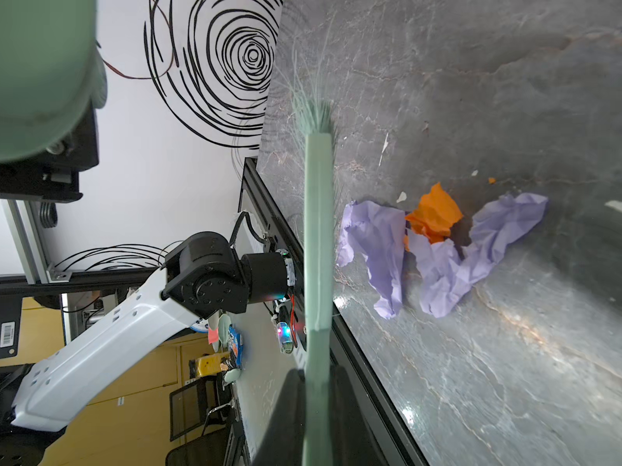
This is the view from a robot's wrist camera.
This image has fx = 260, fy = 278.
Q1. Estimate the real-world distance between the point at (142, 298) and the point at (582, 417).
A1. Roughly 35.9 centimetres

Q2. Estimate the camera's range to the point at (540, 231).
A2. Roughly 12.7 centimetres

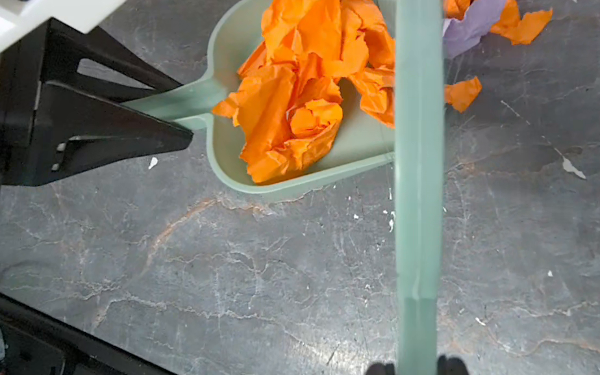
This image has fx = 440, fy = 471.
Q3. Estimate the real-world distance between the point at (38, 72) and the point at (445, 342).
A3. Roughly 24.8 centimetres

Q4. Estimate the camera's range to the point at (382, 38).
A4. Roughly 23.9 centimetres

